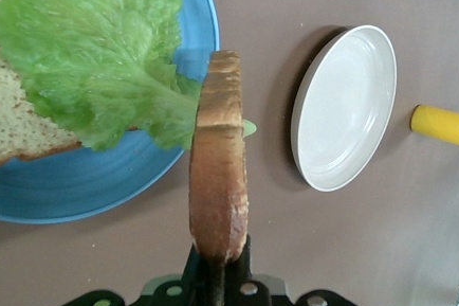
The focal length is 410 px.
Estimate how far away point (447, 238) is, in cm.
108.1
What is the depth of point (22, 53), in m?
0.203
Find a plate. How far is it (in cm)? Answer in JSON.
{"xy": [343, 108], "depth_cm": 50.7}
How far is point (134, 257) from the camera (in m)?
0.344
